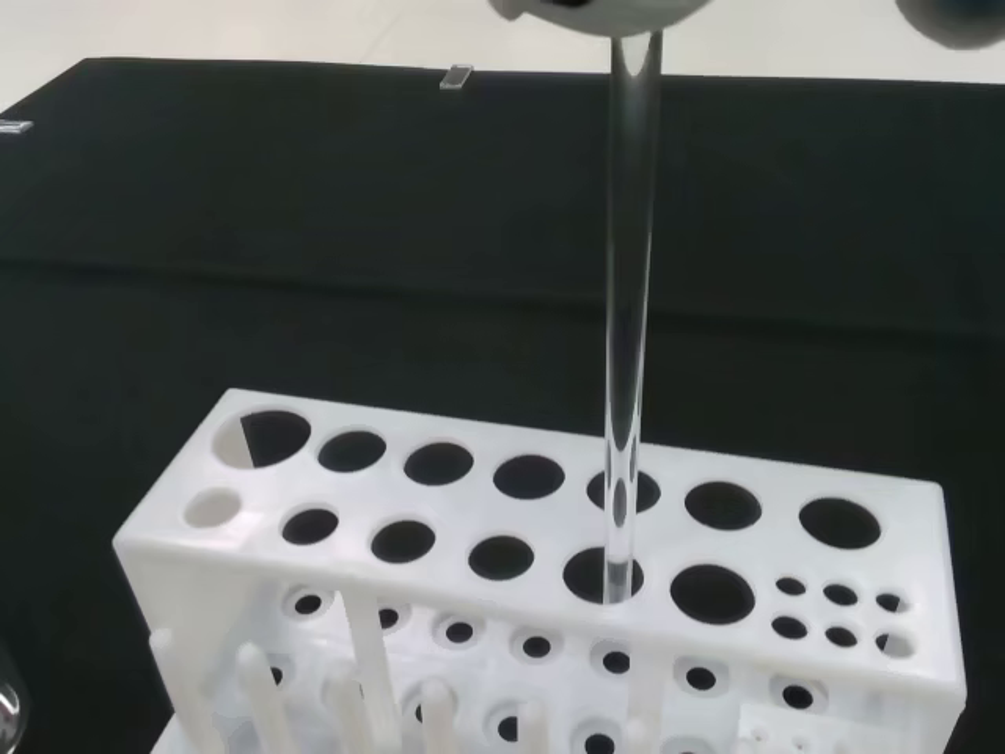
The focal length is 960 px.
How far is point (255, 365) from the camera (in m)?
0.49
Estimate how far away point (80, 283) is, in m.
0.55
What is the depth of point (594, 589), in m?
0.26
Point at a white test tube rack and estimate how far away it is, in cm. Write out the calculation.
Position in the image: (518, 542)
Edge pixels: (126, 572), (950, 572)
Span in the image = 950 - 126 = 824 px
Actual span ~ 22.8 cm
Depth = focal length * actual span / span in the image = 960 * 22.8 / 824 = 26.6 cm
